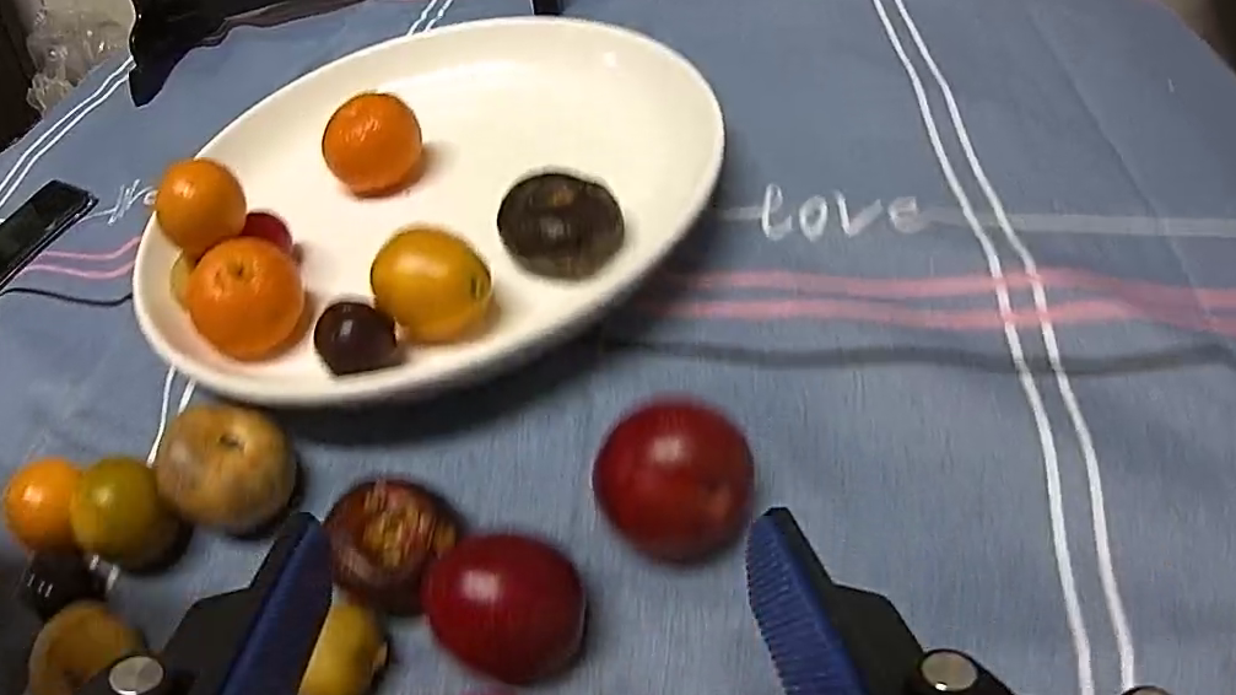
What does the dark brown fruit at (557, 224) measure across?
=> 45 mm, roughly.
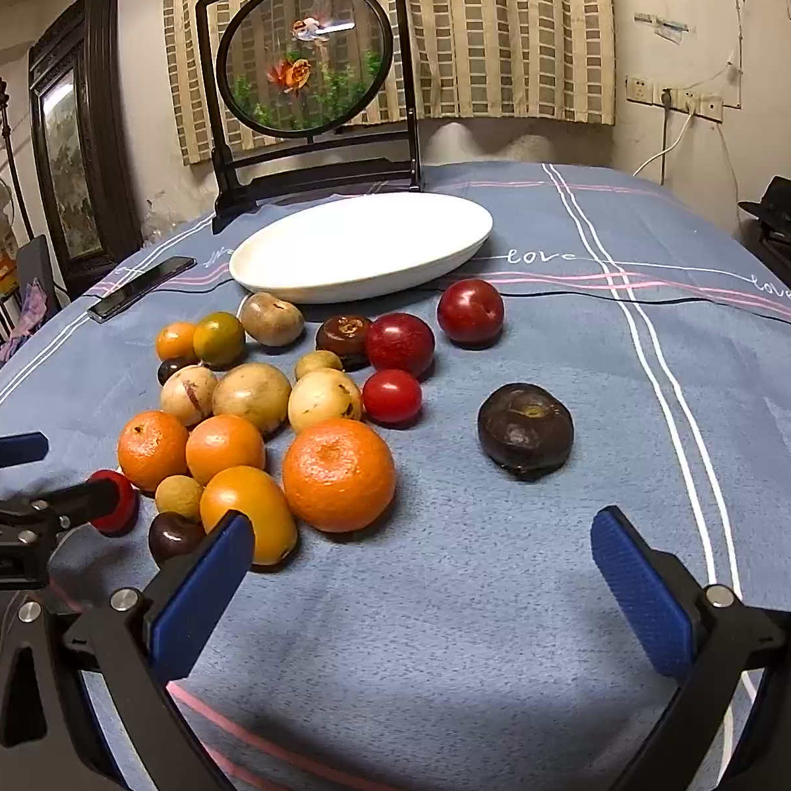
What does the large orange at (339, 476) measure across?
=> 43 mm, roughly.
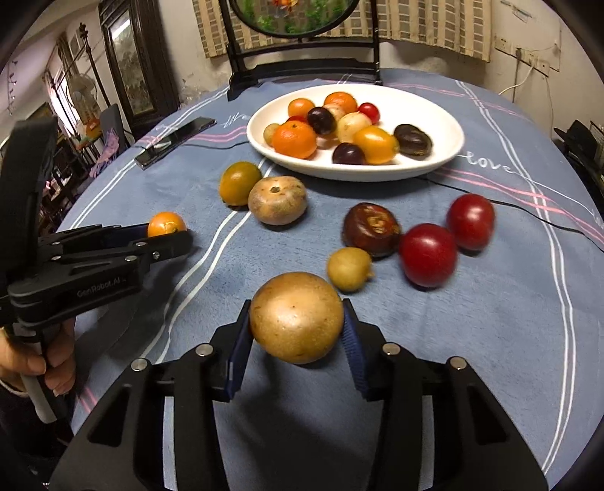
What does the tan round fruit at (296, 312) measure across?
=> 43 mm, roughly.
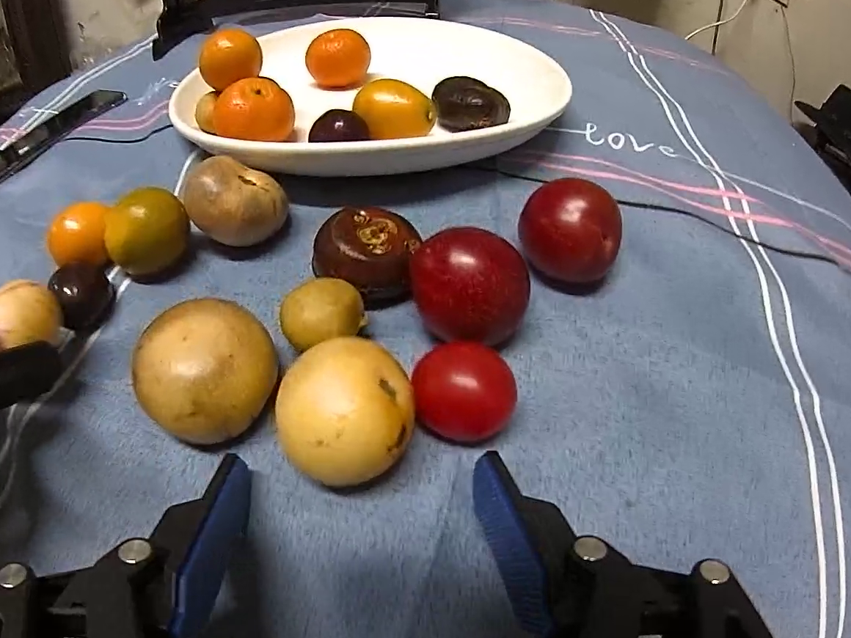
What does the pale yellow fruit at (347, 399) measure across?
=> 34 mm, roughly.
